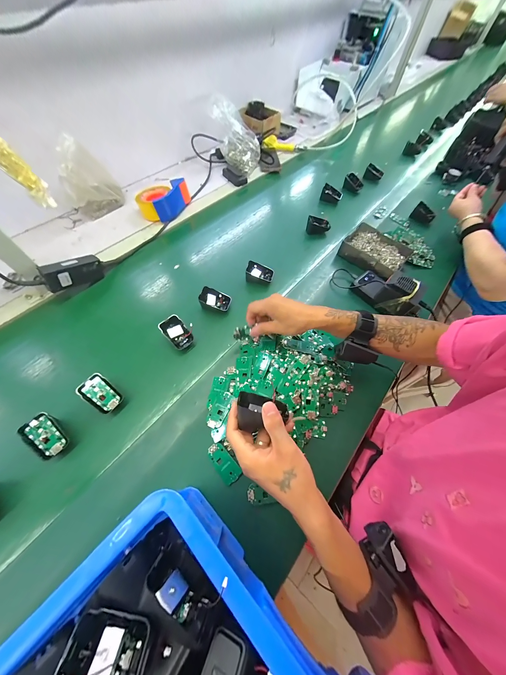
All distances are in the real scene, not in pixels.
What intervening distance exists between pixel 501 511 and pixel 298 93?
5.394ft

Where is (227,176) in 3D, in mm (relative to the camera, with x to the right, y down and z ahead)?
(-92, -571, 793)

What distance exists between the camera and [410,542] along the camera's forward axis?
0.865 ft

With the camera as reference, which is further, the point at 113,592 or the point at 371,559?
the point at 371,559

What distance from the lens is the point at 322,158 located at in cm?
95.8

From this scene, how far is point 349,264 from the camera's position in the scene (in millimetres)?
607

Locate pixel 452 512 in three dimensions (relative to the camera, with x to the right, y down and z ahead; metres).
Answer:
(0.199, 0.174, 0.223)

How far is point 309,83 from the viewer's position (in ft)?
3.571

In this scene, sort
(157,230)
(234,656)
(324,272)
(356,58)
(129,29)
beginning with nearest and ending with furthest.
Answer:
1. (234,656)
2. (324,272)
3. (157,230)
4. (129,29)
5. (356,58)

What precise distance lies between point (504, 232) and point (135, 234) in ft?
3.205

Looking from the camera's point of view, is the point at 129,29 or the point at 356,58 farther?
the point at 356,58

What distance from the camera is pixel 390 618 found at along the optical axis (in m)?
0.223

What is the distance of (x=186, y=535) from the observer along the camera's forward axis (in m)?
0.211

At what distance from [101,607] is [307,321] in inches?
15.53

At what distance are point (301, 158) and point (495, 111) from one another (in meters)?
1.260

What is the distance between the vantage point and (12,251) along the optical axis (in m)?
0.436

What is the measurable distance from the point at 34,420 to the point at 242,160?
0.946 metres

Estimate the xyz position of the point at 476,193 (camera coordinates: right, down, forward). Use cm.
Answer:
(61.6, -39.6, 61.5)

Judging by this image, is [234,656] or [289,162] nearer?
[234,656]

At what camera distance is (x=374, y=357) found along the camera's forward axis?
15.44 inches

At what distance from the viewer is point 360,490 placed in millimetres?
382

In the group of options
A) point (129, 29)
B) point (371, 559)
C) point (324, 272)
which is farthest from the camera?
point (129, 29)

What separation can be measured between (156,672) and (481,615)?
26.1 centimetres
